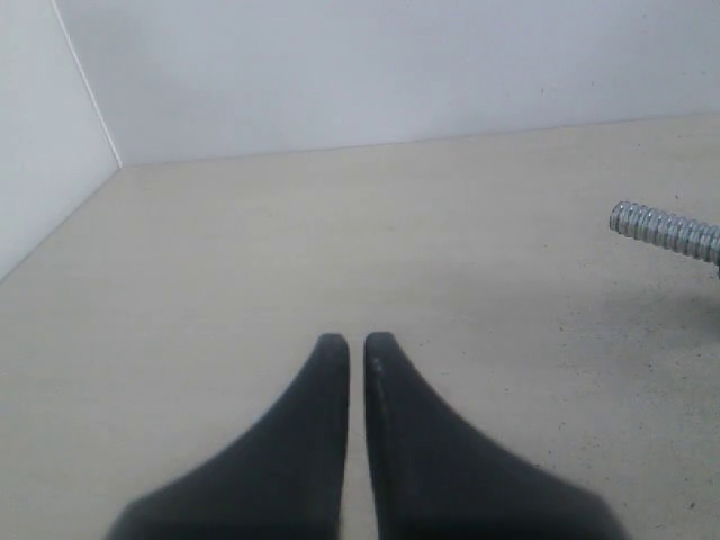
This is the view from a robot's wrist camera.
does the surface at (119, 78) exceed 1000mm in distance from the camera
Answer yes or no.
no

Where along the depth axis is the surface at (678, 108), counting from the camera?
around 61.4cm

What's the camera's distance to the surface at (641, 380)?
around 33.1cm

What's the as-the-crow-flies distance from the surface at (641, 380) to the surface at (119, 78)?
around 61.4cm

